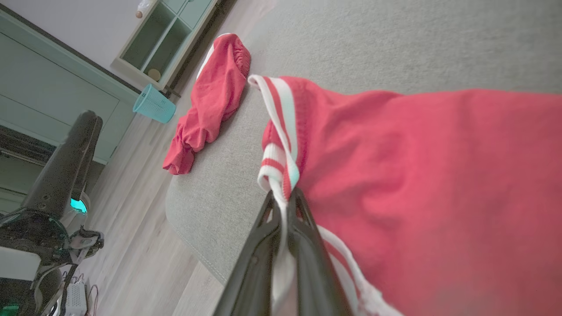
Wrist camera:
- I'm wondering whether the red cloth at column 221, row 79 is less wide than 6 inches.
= Yes.
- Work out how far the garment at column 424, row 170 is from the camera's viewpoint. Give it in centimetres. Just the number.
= 10.8
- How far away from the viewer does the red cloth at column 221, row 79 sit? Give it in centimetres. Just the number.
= 32.1
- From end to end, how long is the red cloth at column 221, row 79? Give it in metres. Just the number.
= 0.236
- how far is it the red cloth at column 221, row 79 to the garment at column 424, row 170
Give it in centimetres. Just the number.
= 30.2
